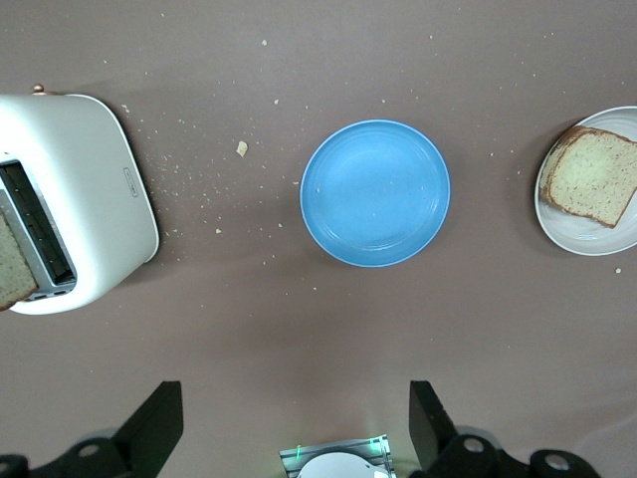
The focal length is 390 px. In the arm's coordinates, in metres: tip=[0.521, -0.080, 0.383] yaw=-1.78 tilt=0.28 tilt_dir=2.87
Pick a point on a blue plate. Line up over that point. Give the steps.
Blue plate: pixel (374, 184)
Where the gripper would land: (318, 188)
Offset right in the image ≈ 0.077 m
Offset up in the image ≈ 0.002 m
Image right, in the arm's axes = (cos(yaw), sin(yaw)) = (cos(-1.78), sin(-1.78)) = (-0.208, -0.978)
Image up, in the arm's axes = (-sin(yaw), cos(yaw)) = (0.978, -0.208)
Move = offset right · image right + offset up · image up = 0.077 · (-0.208, -0.978) + 0.002 · (0.978, -0.208) = (-0.014, -0.076) m
Target = tip + move = (0.521, -0.080) + (-0.014, -0.076) = (0.507, -0.156) m
Length of the move = √((-0.014)² + (-0.076)²) = 0.077 m
Lined up to begin with (within 0.02 m)? 0.077 ≥ 0.02, so no
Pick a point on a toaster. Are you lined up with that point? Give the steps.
Toaster: pixel (74, 198)
Where the gripper would land: (318, 188)
Offset right in the image ≈ -0.238 m
Offset up in the image ≈ 0.028 m (as if seen from straight overhead; perspective puts the point's pixel below the landing spot)
Image right, in the arm's axes = (cos(yaw), sin(yaw)) = (cos(-1.78), sin(-1.78)) = (-0.208, -0.978)
Image up, in the arm's axes = (-sin(yaw), cos(yaw)) = (0.978, -0.208)
Move = offset right · image right + offset up · image up = -0.238 · (-0.208, -0.978) + 0.028 · (0.978, -0.208) = (0.077, 0.227) m
Target = tip + move = (0.521, -0.080) + (0.077, 0.227) = (0.598, 0.147) m
Length of the move = √(0.077² + 0.227²) = 0.240 m
Lined up (within 0.02 m)? 0.240 ≥ 0.02, so no
